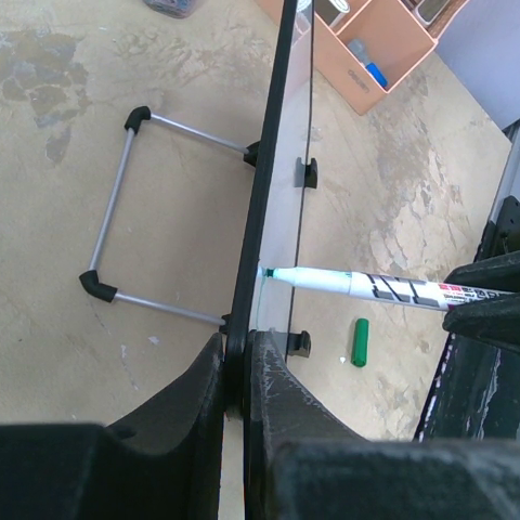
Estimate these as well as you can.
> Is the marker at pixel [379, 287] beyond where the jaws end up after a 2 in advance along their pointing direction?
No
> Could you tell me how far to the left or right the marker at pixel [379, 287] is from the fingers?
4.8 cm right
